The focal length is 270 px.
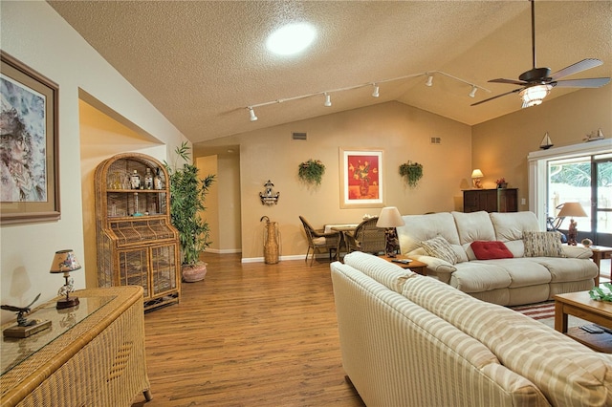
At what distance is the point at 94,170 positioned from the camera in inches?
128

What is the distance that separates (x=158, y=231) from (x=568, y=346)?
12.4 feet

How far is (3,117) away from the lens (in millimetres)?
1276

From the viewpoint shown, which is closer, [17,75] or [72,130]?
[17,75]

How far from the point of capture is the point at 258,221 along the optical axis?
237 inches

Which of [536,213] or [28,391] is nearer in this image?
[28,391]

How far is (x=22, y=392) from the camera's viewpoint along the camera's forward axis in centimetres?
82

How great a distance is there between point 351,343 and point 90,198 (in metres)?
3.32

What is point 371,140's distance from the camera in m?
6.55

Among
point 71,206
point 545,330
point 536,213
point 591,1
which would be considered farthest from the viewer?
point 536,213

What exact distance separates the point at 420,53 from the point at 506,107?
10.1ft

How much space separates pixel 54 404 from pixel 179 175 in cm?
355

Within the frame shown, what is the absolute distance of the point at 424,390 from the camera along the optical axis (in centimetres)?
98

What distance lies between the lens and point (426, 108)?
265 inches

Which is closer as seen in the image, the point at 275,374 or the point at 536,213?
the point at 275,374

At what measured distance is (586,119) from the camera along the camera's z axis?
4.58 m

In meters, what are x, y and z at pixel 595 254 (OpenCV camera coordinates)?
(3.67, 0.65, 3.48)

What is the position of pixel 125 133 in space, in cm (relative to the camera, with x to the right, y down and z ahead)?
(-231, -90, 353)

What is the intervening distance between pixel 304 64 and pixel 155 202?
2.70 metres

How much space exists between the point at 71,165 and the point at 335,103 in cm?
471

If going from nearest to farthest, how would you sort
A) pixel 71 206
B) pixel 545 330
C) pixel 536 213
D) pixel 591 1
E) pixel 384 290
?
pixel 545 330 → pixel 384 290 → pixel 71 206 → pixel 591 1 → pixel 536 213

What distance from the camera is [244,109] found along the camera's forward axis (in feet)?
14.6

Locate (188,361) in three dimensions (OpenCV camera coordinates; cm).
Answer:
(-95, 129, 223)
